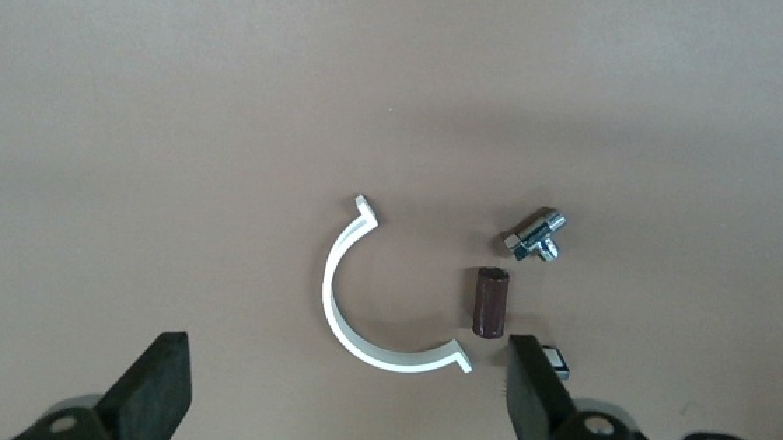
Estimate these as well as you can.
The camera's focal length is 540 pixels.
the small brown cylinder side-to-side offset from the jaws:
Right: 10.8 cm
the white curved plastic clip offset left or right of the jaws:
Right: 3.4 cm
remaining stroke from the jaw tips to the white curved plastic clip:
34.1 cm
